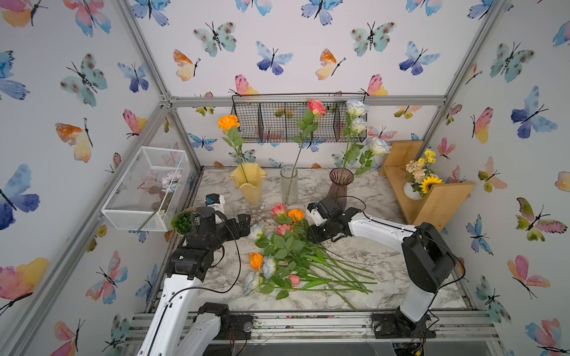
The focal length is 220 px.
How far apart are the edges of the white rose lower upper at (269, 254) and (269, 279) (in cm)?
8.8
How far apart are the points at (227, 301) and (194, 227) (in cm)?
42.3
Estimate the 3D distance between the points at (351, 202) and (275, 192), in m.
0.381
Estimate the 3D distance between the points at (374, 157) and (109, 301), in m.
0.976
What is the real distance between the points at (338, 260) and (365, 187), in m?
0.429
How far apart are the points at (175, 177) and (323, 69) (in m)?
0.679
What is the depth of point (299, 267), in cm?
86.0
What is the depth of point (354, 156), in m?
0.892
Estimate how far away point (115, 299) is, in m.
0.704
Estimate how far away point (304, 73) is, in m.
0.901
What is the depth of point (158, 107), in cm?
90.9
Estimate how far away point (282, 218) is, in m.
0.984
